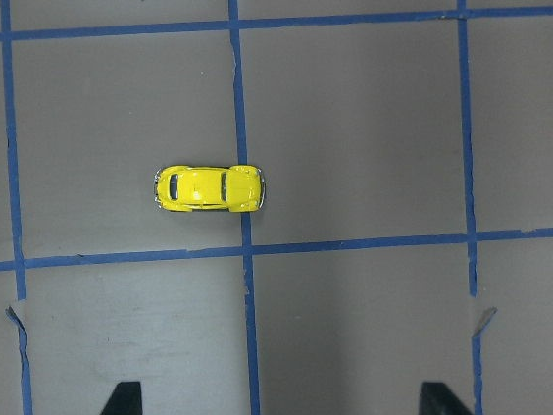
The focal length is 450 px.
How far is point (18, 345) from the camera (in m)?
0.48
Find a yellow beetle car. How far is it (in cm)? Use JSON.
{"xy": [210, 188], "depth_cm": 44.8}
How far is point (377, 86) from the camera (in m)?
0.48
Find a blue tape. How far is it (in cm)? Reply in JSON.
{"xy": [240, 110], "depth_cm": 47.9}
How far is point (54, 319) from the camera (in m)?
0.48
